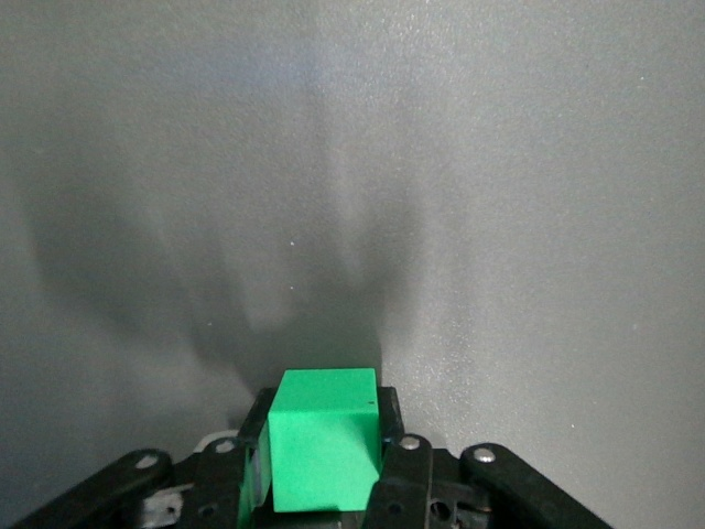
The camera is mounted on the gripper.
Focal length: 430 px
<question>The surface at (58, 131) further away than the surface at (104, 488)?</question>
<answer>yes</answer>
